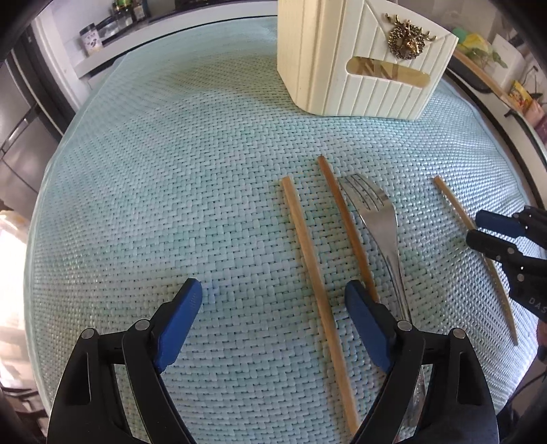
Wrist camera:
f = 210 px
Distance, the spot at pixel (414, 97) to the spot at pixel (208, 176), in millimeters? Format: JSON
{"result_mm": 211}

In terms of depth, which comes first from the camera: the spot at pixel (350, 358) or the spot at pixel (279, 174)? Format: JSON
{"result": "spot at pixel (350, 358)"}

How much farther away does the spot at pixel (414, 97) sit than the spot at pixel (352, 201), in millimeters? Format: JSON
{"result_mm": 23}

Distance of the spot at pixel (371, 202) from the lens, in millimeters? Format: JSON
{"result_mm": 120}

